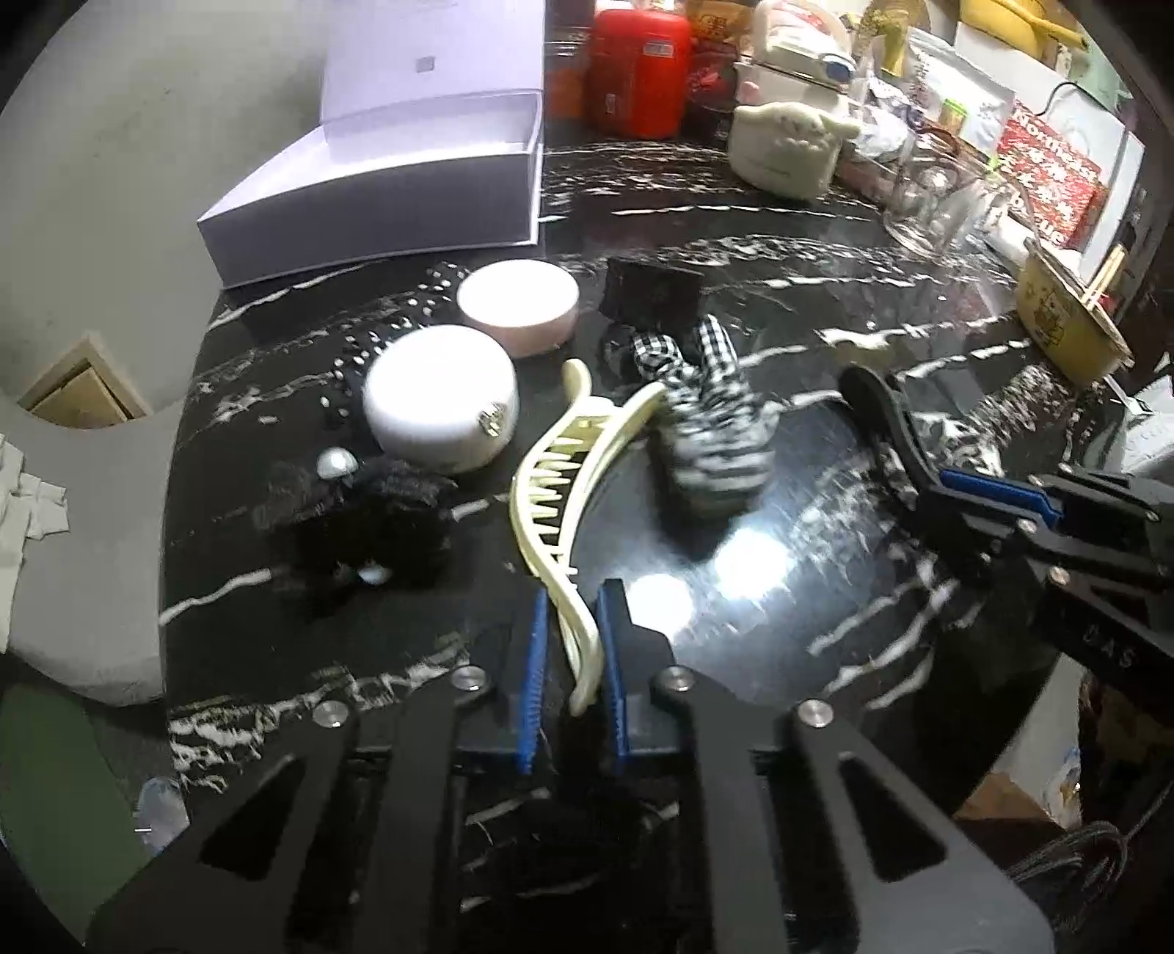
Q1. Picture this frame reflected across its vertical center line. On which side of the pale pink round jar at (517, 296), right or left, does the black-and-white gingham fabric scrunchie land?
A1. left

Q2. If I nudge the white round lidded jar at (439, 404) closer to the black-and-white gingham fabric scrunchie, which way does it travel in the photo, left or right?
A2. right

